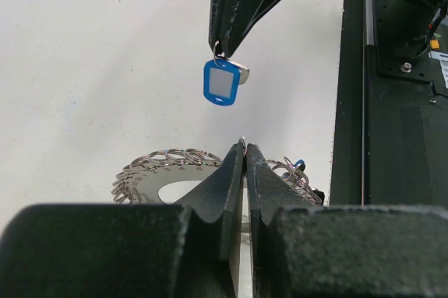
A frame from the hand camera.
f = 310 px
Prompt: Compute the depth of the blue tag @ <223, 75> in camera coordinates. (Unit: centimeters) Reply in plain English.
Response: Seen from the camera, the blue tag @ <223, 75> lies at a depth of 17.7 cm.

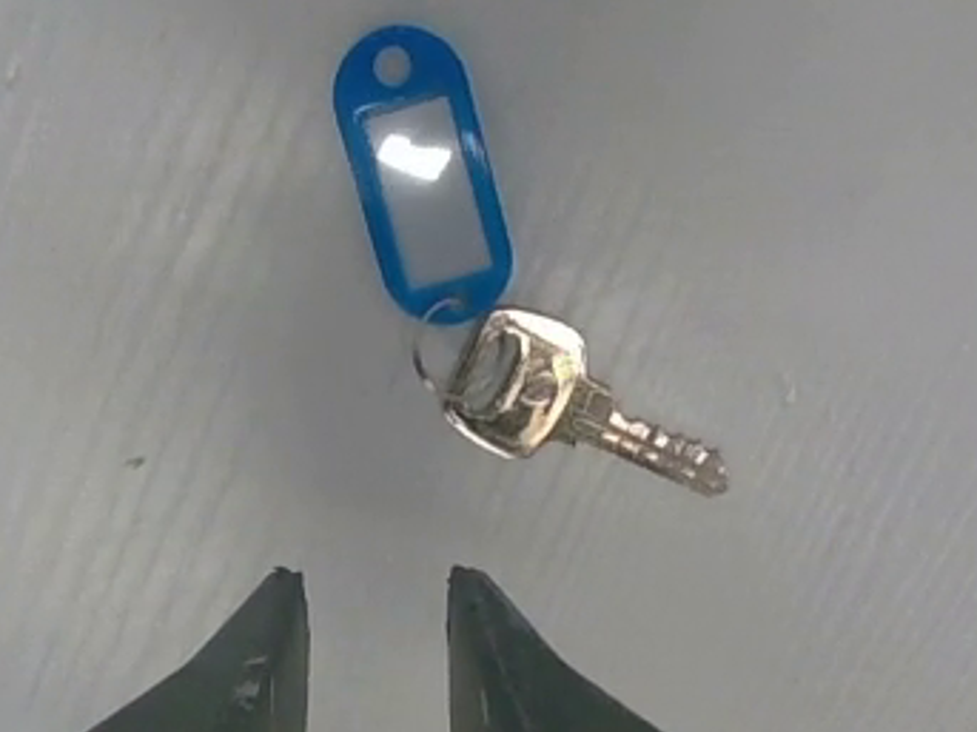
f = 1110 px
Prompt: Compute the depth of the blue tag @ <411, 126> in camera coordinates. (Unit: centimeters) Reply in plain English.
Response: Seen from the camera, the blue tag @ <411, 126> lies at a depth of 18.1 cm.

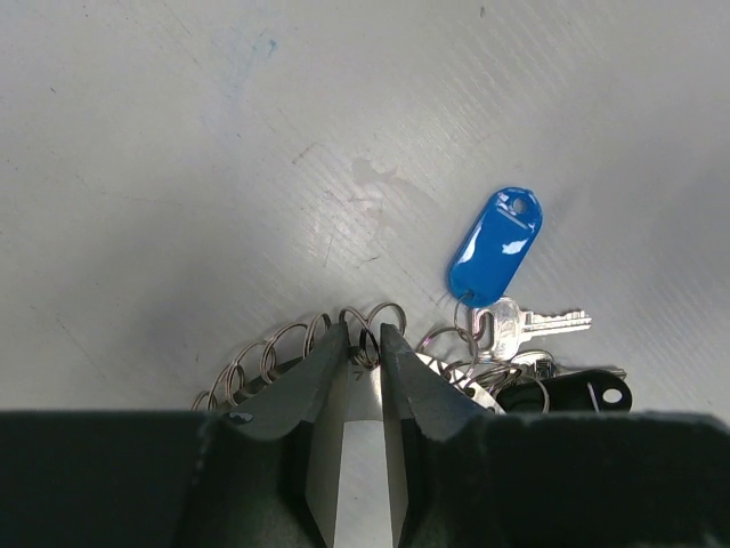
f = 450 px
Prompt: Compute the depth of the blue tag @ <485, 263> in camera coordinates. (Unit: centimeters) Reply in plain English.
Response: Seen from the camera, the blue tag @ <485, 263> lies at a depth of 16.4 cm.

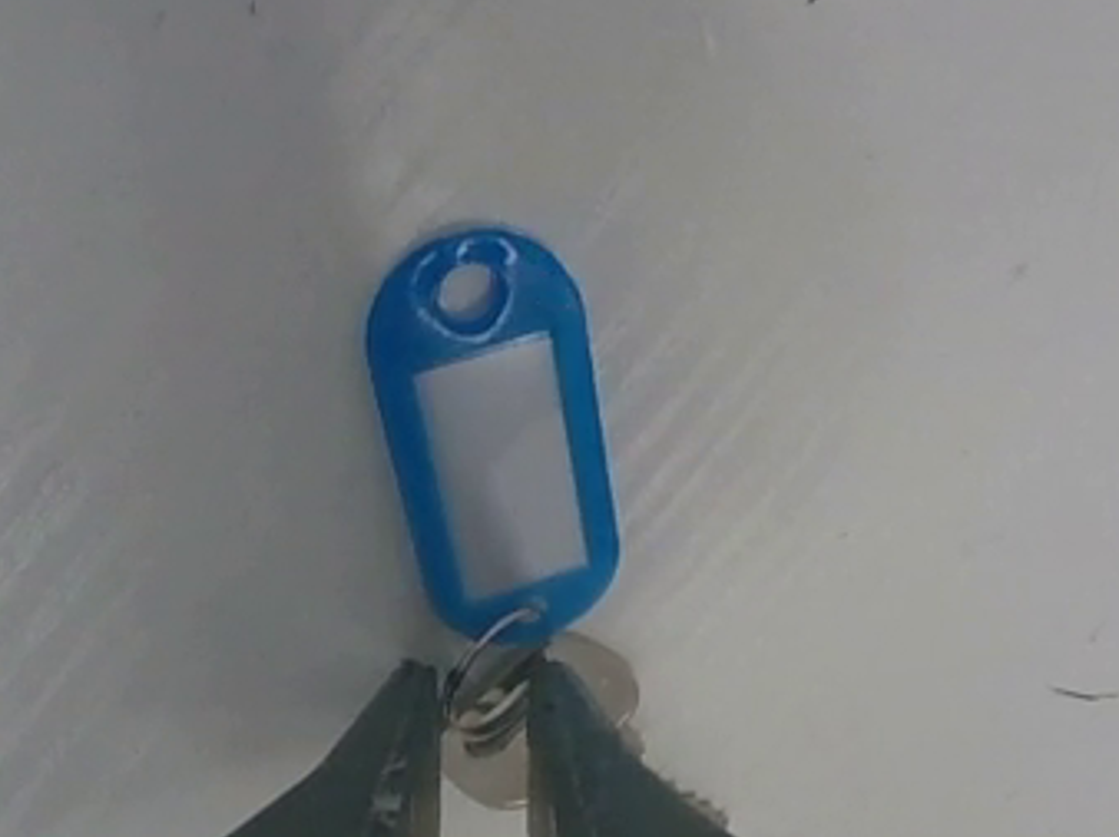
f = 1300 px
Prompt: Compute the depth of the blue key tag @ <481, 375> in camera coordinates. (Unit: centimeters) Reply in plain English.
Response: Seen from the camera, the blue key tag @ <481, 375> lies at a depth of 13.2 cm.

